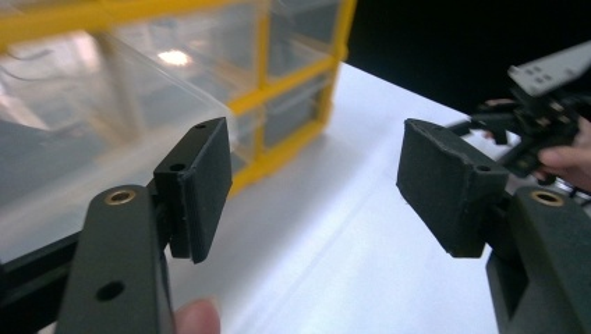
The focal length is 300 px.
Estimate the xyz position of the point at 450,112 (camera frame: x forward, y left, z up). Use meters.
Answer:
(0.544, -0.280, 0.100)

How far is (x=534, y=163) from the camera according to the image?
0.327 m

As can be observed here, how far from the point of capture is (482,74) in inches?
32.53

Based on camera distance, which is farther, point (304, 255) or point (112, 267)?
point (304, 255)

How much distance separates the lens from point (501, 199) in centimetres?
7.9

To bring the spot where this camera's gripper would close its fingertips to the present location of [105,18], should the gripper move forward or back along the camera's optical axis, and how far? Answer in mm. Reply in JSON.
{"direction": "forward", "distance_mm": 41}

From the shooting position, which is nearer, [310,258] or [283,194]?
[310,258]

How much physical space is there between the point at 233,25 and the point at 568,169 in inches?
15.51

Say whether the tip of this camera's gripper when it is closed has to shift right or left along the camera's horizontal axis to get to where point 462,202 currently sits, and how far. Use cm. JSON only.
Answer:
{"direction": "right", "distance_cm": 4.0}

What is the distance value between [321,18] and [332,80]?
83 millimetres

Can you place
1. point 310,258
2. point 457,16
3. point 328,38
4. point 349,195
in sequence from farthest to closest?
point 457,16 → point 349,195 → point 328,38 → point 310,258

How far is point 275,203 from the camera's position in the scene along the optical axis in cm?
34.2

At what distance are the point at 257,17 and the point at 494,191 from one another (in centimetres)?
20.4

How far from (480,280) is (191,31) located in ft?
1.132

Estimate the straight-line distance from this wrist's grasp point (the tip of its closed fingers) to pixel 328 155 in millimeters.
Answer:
309

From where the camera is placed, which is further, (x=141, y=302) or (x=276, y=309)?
(x=276, y=309)

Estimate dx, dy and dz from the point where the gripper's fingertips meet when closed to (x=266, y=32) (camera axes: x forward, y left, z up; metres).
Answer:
(0.142, 0.029, 0.107)

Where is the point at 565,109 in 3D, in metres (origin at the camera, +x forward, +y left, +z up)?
(0.314, -0.282, 0.061)

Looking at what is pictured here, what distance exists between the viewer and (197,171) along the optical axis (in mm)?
82

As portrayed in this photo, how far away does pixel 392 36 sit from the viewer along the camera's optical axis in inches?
36.36

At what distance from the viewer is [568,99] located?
1.024 ft

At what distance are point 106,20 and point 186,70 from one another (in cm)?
6.6

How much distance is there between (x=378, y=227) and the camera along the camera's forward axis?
0.338m

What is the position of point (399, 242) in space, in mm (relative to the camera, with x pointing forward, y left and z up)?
(327, -112, -82)

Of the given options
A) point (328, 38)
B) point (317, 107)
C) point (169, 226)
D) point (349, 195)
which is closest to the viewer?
point (169, 226)

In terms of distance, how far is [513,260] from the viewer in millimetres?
73

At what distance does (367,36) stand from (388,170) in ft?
2.334
